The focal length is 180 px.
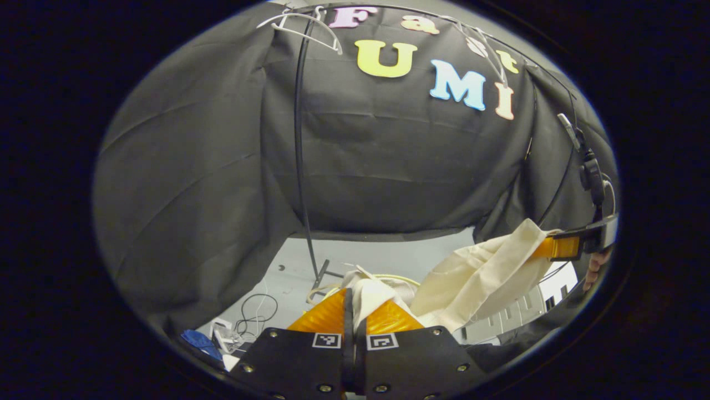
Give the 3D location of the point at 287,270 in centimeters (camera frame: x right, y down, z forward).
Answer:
(-38.5, 44.2, 89.8)

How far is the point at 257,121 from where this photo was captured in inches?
29.36

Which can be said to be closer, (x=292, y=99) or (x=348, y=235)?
(x=292, y=99)

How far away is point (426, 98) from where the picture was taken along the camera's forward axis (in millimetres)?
663

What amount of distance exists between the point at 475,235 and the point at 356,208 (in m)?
0.934

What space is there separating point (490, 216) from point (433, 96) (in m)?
0.996

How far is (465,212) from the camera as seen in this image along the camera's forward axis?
102.1cm

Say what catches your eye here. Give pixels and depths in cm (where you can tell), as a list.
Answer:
- black cloth wall (388, 166): 88.2 cm
- cream-coloured cloth garment (477, 278)
- post (299, 111)

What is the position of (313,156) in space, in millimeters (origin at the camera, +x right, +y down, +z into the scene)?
(-205, -262, 850)

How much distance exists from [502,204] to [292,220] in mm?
1478

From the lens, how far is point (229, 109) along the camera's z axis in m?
0.562

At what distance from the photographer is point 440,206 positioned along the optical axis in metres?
1.015

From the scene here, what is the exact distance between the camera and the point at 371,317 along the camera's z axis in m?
0.098

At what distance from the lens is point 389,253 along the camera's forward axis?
1.030 metres

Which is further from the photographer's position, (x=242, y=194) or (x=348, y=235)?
(x=348, y=235)

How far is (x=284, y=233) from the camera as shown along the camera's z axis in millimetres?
1118

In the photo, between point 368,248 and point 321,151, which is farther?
point 368,248

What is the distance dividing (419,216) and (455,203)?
258mm
